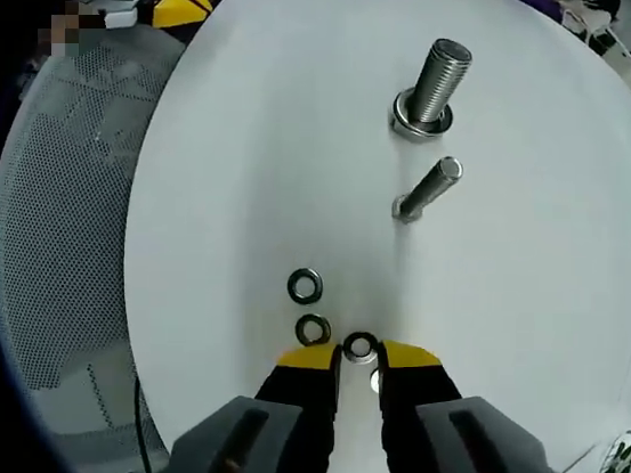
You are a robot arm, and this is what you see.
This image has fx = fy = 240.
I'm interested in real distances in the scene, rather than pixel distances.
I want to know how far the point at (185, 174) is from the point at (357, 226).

Around 4.8 inches.

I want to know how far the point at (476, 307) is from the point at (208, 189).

Around 7.1 inches.

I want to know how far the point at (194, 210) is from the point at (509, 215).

Around 8.0 inches.

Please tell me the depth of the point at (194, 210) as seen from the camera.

Around 5.6 inches.

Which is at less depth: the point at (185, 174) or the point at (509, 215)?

The point at (509, 215).

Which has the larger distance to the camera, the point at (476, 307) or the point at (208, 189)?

The point at (208, 189).

